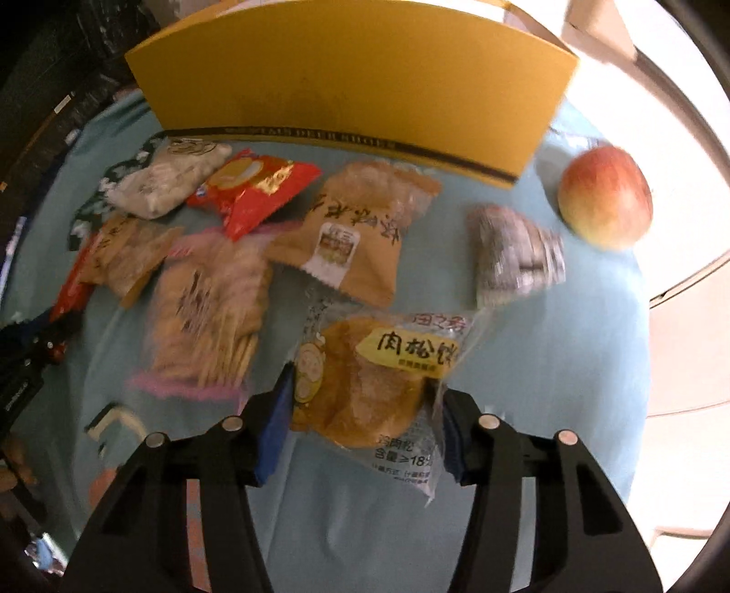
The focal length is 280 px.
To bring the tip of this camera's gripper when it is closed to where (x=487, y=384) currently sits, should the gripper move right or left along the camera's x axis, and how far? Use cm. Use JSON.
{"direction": "right", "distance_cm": 6.1}

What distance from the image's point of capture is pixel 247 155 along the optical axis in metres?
0.16

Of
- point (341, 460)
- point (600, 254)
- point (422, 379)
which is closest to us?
point (422, 379)

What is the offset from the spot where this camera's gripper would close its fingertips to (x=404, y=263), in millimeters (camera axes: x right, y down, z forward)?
(21, -55, 19)

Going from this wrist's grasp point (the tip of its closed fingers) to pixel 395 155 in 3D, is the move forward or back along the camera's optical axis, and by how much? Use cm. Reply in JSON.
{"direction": "forward", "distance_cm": 4.4}

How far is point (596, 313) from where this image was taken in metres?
0.14

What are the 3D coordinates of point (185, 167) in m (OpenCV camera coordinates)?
(-0.113, -0.084, 0.139)

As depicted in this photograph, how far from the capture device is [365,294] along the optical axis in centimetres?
12.2

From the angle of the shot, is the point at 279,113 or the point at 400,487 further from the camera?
the point at 279,113

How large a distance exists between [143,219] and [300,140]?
0.12 meters

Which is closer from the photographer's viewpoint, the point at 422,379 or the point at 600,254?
the point at 422,379

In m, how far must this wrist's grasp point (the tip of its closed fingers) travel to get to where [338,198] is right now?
0.09

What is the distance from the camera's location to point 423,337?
0.319ft

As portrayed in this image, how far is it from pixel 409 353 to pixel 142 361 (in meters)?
0.15

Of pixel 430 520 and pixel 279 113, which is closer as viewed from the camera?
pixel 430 520

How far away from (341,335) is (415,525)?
10.2 centimetres

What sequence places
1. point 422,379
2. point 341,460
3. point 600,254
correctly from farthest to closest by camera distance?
1. point 600,254
2. point 341,460
3. point 422,379

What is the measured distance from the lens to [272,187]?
0.432 feet

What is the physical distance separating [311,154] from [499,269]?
14.4cm

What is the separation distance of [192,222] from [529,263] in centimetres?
20.1

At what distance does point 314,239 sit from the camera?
12.3 centimetres

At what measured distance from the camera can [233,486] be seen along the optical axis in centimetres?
4.8

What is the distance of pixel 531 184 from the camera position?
16.9cm

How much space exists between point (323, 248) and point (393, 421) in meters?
0.08

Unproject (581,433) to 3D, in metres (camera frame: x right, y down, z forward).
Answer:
(0.126, 0.078, 0.111)

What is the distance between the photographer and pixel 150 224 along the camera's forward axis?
0.14 meters

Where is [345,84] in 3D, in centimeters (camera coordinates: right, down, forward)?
(-1.0, -12.5, 12.9)
